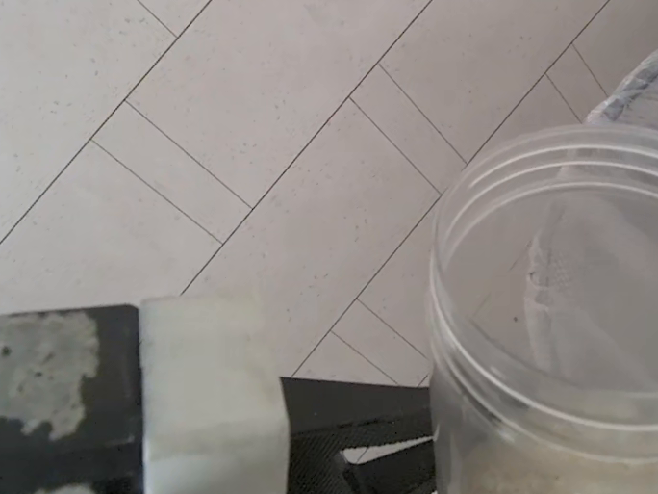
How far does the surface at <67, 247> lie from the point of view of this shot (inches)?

21.6 inches

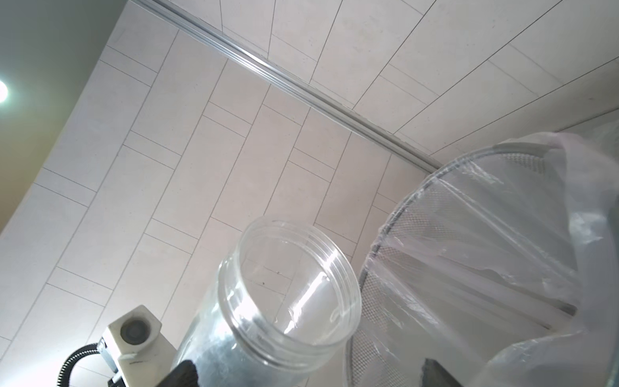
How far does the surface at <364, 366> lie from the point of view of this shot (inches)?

11.3 inches

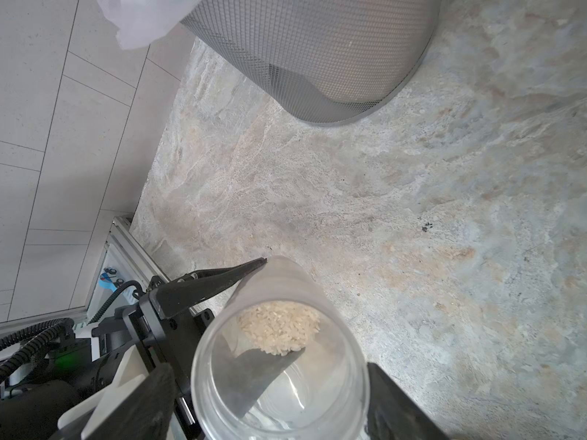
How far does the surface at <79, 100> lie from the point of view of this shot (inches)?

17.3 inches

